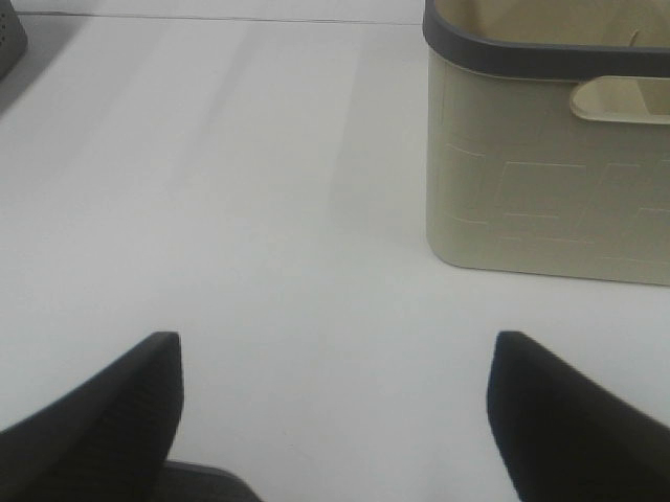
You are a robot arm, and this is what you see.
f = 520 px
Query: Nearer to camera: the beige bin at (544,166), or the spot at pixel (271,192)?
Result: The beige bin at (544,166) is in front.
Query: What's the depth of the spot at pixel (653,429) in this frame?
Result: 79 millimeters, roughly.
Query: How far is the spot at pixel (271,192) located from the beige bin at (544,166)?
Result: Around 258 millimeters, point to point.
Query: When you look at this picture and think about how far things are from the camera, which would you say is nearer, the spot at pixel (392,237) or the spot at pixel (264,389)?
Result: That's the spot at pixel (264,389).
